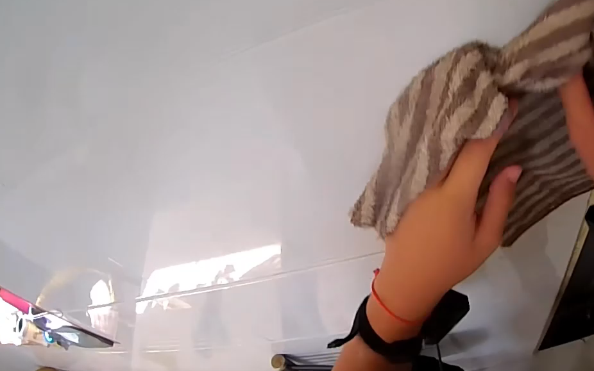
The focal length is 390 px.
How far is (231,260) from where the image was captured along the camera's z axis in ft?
5.19

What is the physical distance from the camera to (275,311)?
1320 millimetres

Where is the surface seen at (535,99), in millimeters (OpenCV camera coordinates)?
(169, -66, 243)

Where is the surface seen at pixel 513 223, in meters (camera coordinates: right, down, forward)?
(0.218, 0.038, 0.355)

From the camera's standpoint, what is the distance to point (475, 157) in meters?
0.22

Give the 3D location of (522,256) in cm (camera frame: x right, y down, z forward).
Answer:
(83.3, 26.9, 127.9)

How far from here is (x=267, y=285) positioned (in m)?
1.39

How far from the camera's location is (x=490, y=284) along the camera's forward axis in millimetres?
1322

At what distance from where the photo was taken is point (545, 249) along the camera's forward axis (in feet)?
3.92

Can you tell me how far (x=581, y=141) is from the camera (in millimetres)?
200

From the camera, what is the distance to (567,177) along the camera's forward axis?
1.024 feet

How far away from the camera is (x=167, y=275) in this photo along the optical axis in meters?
1.52
